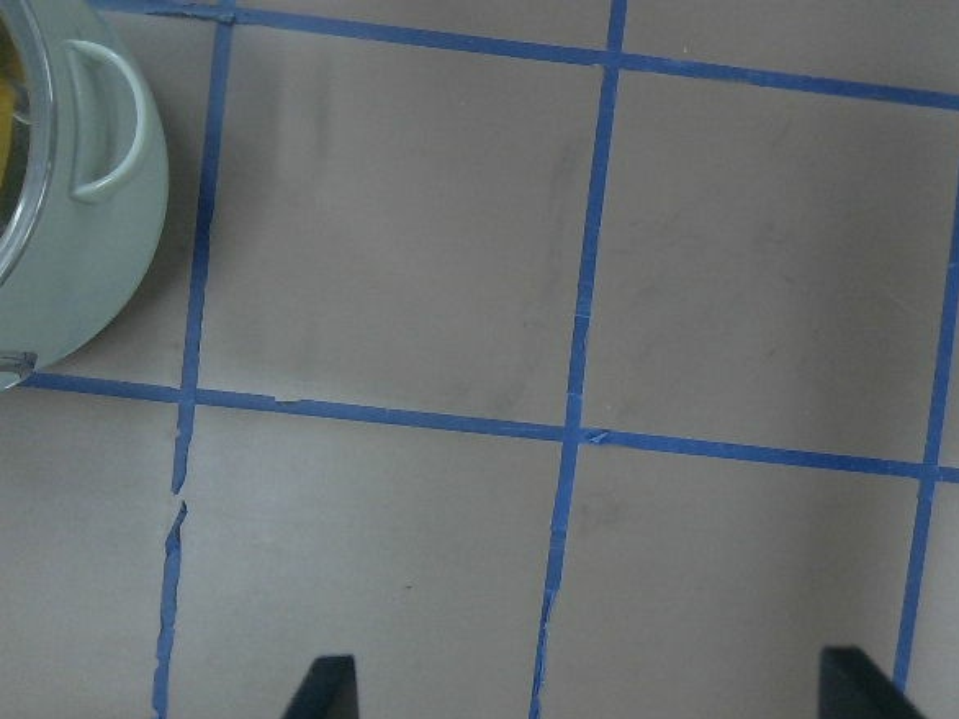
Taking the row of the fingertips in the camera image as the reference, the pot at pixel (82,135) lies above it.
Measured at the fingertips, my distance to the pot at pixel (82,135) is 34.0 centimeters.
